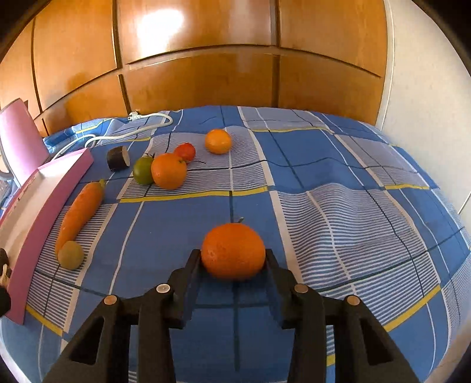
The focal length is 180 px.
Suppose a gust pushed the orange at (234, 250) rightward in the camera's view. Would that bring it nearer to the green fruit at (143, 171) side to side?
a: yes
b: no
b
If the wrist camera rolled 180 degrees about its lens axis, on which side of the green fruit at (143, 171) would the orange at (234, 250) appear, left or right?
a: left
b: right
a
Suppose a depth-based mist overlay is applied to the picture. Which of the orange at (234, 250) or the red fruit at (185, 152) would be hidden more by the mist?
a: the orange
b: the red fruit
b
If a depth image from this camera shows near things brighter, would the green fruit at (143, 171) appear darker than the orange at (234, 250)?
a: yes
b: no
a
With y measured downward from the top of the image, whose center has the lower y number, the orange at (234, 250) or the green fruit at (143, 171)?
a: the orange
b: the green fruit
b
